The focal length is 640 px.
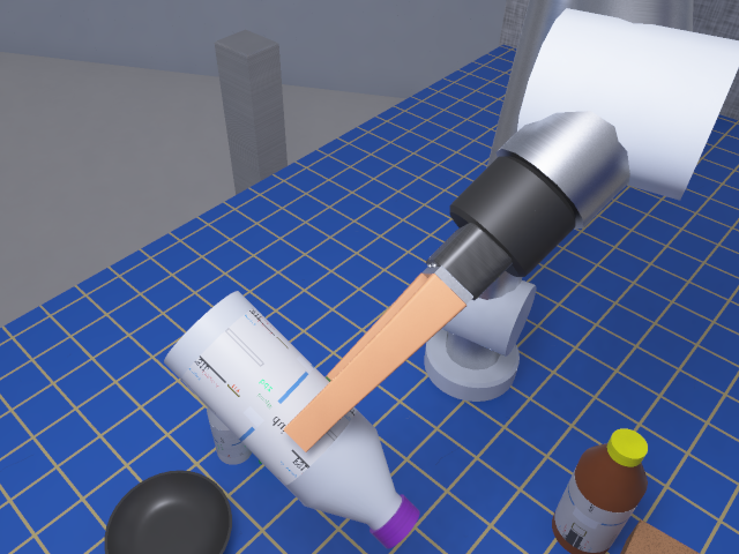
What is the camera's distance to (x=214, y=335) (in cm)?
36.2

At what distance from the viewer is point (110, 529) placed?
0.637 m

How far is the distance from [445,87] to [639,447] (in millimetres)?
1005

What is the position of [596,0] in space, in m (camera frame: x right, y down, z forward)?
(0.132, -0.162, 0.385)

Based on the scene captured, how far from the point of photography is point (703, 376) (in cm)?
84.0

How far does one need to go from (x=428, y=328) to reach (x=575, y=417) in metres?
0.520

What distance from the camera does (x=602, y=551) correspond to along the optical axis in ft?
2.143

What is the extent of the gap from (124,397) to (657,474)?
63.2 cm

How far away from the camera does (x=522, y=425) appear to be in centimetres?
77.6

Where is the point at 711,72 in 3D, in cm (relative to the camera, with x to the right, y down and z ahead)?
(17.2, -10.3, 33.5)

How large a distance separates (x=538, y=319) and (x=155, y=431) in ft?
1.731

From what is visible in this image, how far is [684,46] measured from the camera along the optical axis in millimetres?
345

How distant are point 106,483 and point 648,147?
63.7 cm

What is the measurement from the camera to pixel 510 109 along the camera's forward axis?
24.51 inches

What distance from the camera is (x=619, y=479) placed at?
57.9cm

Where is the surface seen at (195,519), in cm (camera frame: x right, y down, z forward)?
(-18.4, 25.8, 66.9)

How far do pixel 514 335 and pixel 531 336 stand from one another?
0.498ft

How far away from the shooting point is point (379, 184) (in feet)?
3.715
